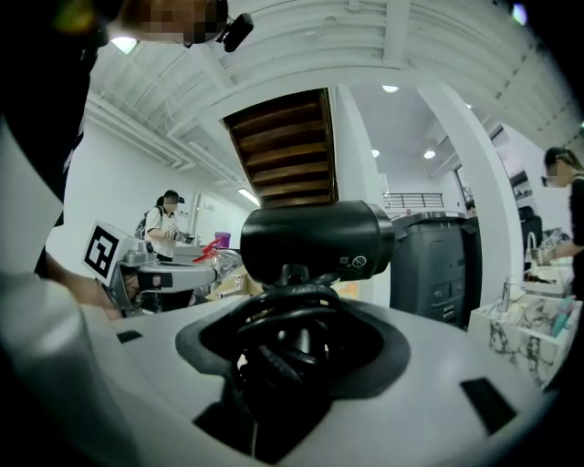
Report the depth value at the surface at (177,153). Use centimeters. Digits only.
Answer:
157
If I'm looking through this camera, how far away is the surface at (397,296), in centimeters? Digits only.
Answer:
68
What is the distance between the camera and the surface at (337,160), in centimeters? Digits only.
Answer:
193
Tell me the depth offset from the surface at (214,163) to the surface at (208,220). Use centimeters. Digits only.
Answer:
63
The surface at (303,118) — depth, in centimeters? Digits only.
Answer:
139
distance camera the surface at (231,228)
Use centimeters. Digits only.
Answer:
345
